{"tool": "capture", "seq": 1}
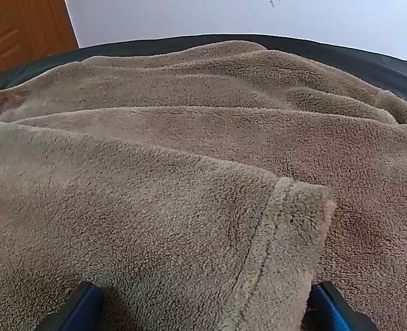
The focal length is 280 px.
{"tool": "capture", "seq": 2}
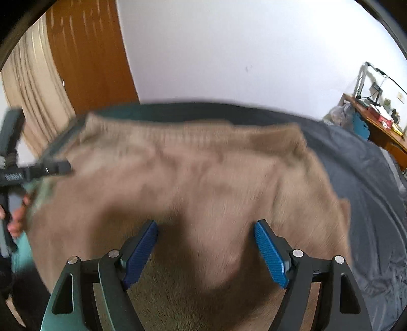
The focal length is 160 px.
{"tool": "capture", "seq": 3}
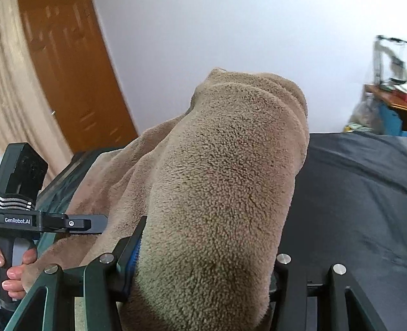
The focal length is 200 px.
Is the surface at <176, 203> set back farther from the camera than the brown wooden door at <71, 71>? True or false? false
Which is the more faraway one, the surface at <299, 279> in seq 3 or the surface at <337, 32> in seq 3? the surface at <337, 32> in seq 3
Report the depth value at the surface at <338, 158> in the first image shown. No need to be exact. approximately 14 cm
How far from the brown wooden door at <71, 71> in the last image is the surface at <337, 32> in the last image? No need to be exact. approximately 207 cm
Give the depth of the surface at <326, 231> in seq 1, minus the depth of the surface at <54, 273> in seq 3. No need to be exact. 4 cm
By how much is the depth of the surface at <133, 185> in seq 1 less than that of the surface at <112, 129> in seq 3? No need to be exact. 150 cm
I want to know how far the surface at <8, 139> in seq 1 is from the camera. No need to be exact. approximately 16 cm
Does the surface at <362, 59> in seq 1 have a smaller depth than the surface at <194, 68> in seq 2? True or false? true
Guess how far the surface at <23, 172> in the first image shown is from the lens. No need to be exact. approximately 14 cm
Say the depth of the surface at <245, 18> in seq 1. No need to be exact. approximately 133 cm
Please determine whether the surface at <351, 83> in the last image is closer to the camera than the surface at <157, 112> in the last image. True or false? true
